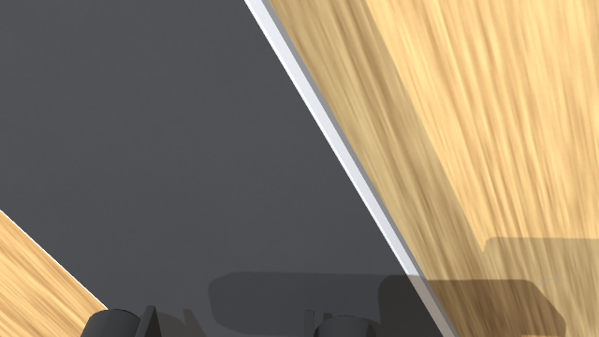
the phone at (196,171) depth from viewpoint: 9.7 centimetres
the spot at (193,6) depth from viewpoint: 8.0 centimetres
the spot at (88,170) depth from viewpoint: 9.7 centimetres
the spot at (444,54) depth from viewpoint: 9.2 centimetres
the spot at (499,47) depth from viewpoint: 9.1 centimetres
the spot at (485,183) depth from viewpoint: 10.7 centimetres
distance from the phone at (196,171) to the spot at (485,183): 5.9 centimetres
distance between the spot at (87,81) and the spot at (193,6): 2.3 centimetres
